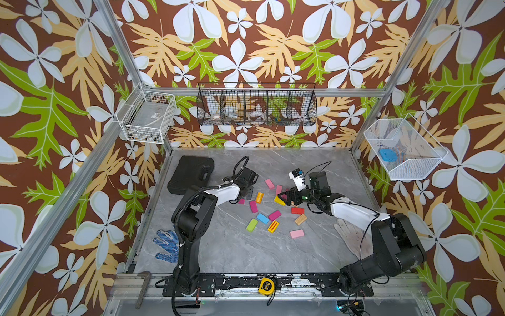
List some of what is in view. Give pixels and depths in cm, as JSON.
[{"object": "blue block", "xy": [264, 219], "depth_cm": 92.2}, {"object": "green block", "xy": [250, 227], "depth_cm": 90.2}, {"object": "magenta block", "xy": [253, 205], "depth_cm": 98.2}, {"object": "magenta block", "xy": [275, 215], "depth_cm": 94.9}, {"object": "yellow red striped block", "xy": [273, 226], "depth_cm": 90.0}, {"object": "black wire basket", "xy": [245, 104], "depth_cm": 98.7}]
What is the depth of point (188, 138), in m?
1.211
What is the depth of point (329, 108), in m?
1.043
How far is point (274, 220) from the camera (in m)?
0.918
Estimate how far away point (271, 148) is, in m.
1.269
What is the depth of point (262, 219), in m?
0.923
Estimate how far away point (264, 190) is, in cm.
103.8
